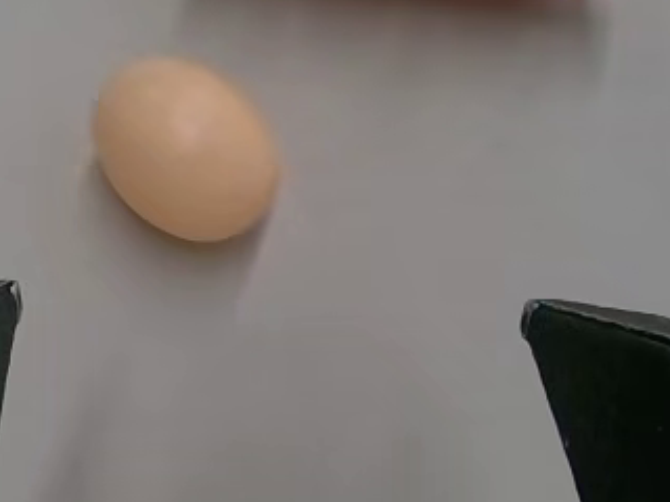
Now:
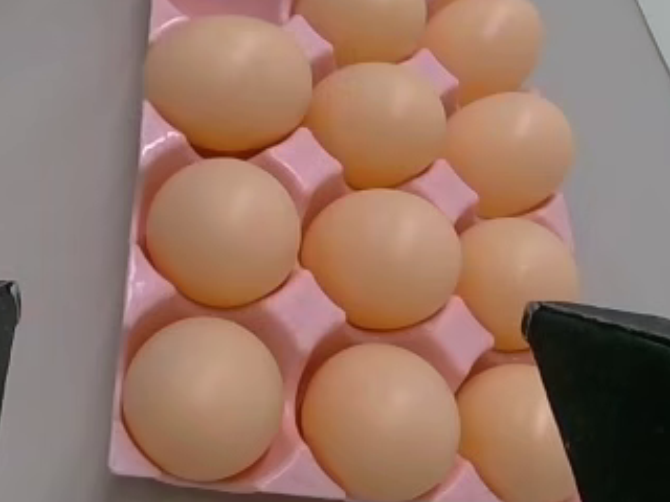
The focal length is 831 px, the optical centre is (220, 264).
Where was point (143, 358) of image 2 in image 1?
out of view
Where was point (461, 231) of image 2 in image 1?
out of view
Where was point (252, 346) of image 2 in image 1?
out of view
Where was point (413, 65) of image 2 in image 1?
out of view
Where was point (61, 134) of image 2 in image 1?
out of view
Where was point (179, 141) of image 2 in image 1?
out of view
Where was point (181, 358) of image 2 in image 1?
out of view
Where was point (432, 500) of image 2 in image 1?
out of view
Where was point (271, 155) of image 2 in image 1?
out of view
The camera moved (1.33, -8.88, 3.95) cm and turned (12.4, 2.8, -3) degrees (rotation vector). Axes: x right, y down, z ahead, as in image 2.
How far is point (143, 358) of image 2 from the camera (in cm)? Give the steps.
In image 1: out of view, so can't triangulate
Estimated depth ≈ 19.7 cm
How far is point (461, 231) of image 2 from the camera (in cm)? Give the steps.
In image 1: out of view, so can't triangulate
Estimated depth ≈ 25.0 cm
